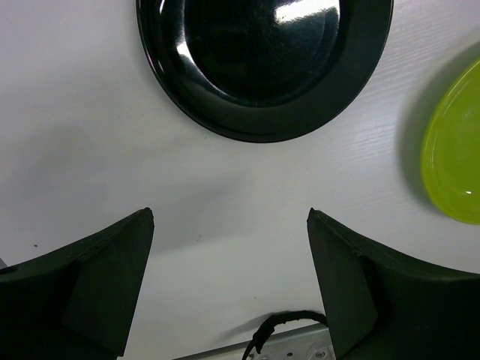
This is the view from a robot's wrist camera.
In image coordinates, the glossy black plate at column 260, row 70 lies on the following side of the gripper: right.
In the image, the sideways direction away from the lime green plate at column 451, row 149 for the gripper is left.
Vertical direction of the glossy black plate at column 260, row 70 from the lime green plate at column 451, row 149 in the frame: up
